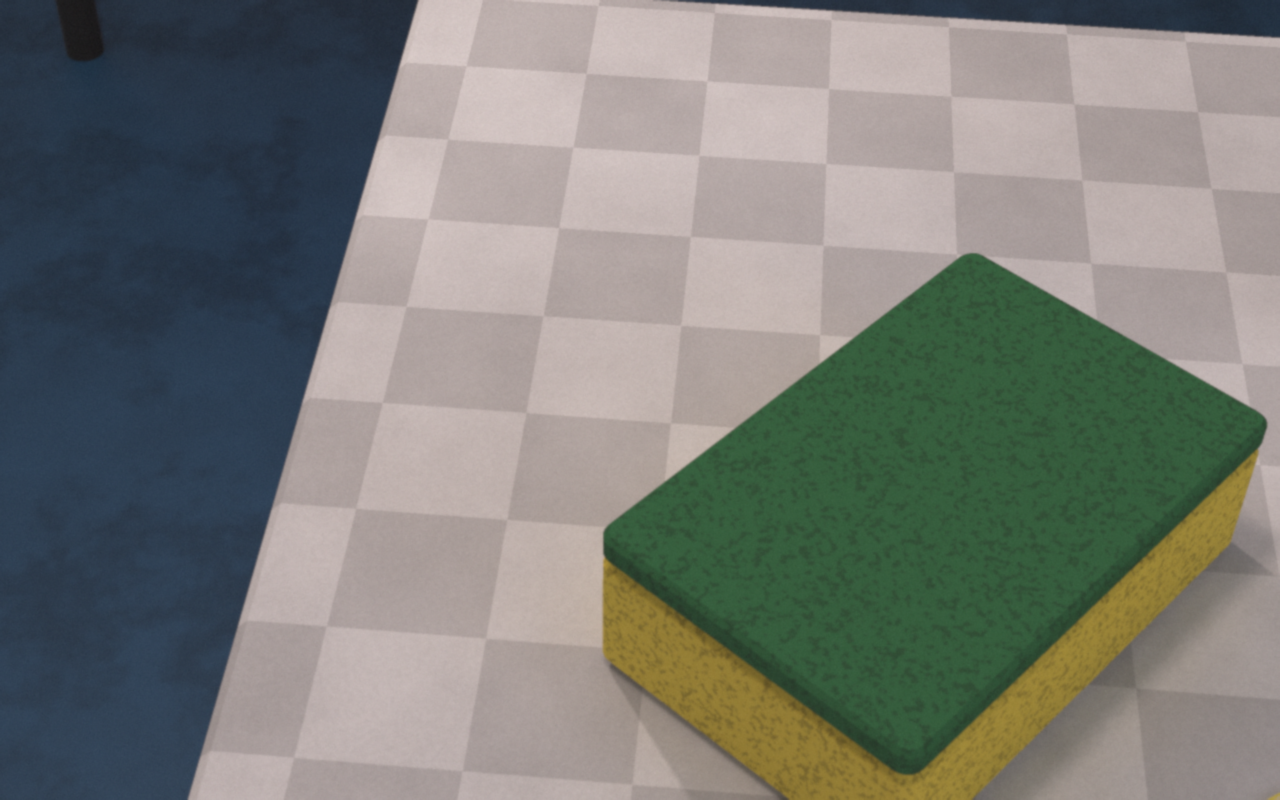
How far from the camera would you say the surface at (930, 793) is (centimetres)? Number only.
32.5
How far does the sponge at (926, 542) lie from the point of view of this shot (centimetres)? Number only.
34.3
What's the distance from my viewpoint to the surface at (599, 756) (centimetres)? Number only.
35.1
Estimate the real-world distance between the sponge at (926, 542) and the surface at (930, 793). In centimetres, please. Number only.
4.2
